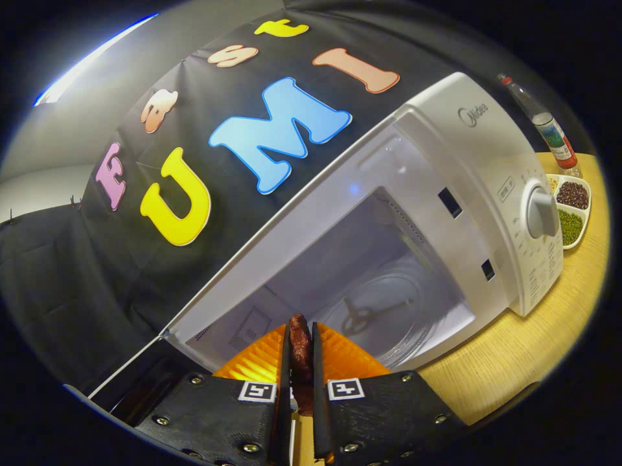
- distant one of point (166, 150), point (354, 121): Point (166, 150)
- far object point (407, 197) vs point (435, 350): Point (435, 350)
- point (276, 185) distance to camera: 22 inches
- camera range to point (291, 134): 21 inches
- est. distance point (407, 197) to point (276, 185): 19 inches
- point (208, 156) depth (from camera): 22 inches
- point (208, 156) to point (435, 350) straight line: 29 inches
